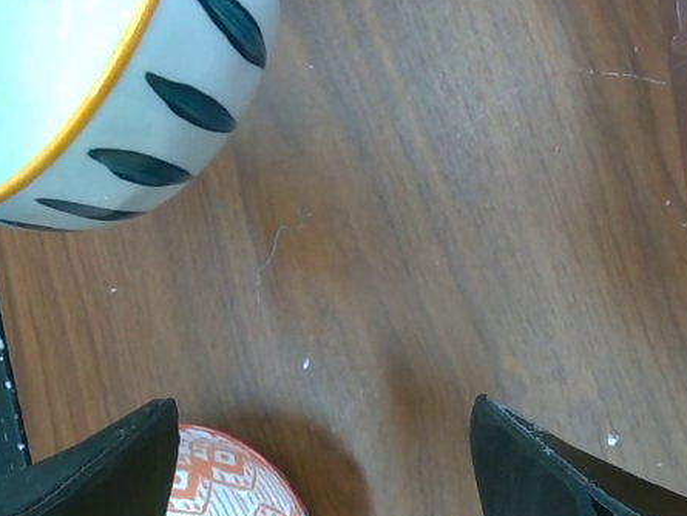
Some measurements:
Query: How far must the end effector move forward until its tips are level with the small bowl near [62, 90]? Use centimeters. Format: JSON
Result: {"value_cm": 7.6}
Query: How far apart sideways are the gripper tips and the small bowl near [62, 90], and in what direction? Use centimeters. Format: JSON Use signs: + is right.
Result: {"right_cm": -7.1}
